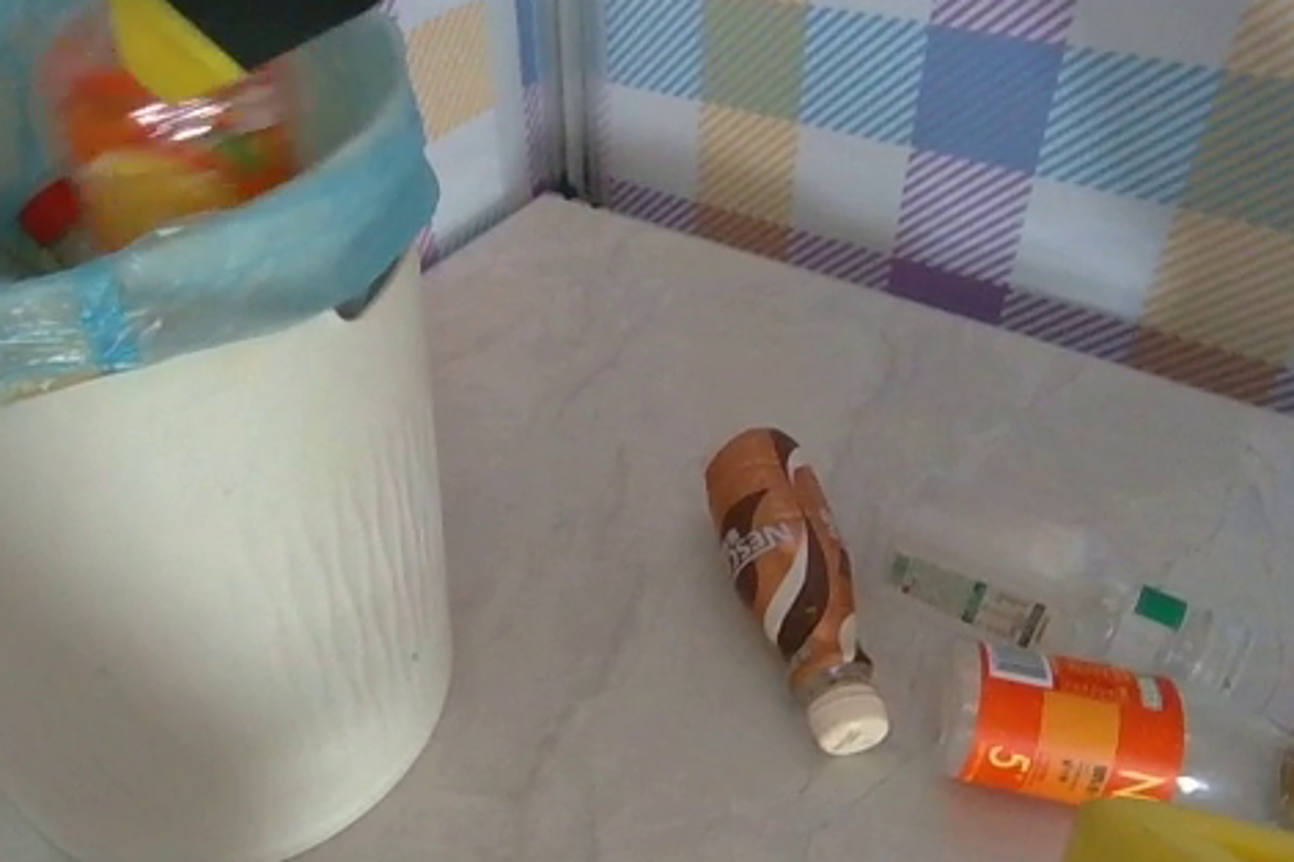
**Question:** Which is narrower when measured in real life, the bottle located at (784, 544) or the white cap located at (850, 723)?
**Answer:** The white cap

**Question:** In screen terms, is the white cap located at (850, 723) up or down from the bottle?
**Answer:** Down

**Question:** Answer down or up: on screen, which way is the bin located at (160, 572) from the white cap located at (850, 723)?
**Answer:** Up

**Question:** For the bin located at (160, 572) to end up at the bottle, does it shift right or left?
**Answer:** Right

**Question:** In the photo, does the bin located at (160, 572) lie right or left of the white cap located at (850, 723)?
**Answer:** Left

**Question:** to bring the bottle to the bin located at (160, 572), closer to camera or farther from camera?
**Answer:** Closer

